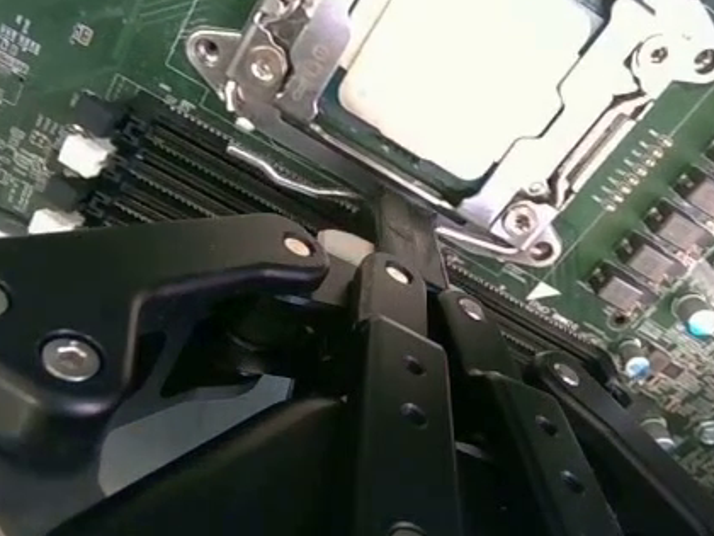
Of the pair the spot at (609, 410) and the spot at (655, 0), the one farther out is the spot at (655, 0).
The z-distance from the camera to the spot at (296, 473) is 7.5 cm.
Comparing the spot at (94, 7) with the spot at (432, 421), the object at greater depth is the spot at (94, 7).
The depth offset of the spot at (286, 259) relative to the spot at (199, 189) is -5.7 cm.
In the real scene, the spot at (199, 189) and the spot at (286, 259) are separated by 6.5 cm, point to point.
